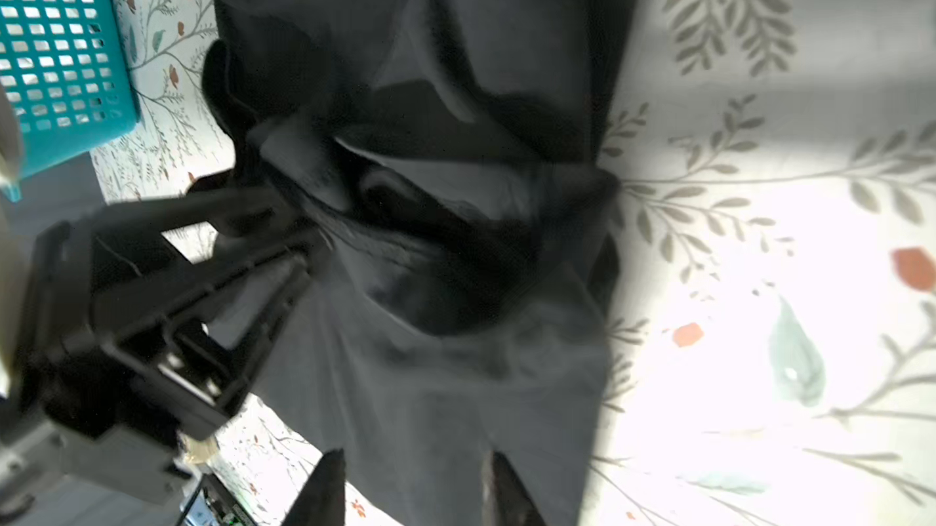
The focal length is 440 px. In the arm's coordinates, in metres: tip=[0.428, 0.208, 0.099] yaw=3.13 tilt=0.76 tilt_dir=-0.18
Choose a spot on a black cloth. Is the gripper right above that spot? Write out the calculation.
Black cloth: pixel (407, 80)
Going straight down, the gripper lands at: (579, 313)
Error right in the picture ≈ -0.058 m
Error up in the picture ≈ 0.072 m
Picture right, in the arm's axes = (cos(yaw), sin(yaw)) = (cos(3.13), sin(3.13)) = (-1.000, 0.012)
Picture up, in the arm's axes = (-sin(yaw), cos(yaw)) = (-0.012, -1.000)
Move = error right · picture right + error up · picture up = -0.058 · (-1.000, 0.012) + 0.072 · (-0.012, -1.000) = (0.057, -0.073) m
Goal = tip + move = (0.428, 0.208) + (0.057, -0.073) = (0.485, 0.135) m
Length of the move = √(0.057² + (-0.073)²) = 0.093 m
Lined up (within 0.02 m)? 0.093 ≥ 0.02, so no
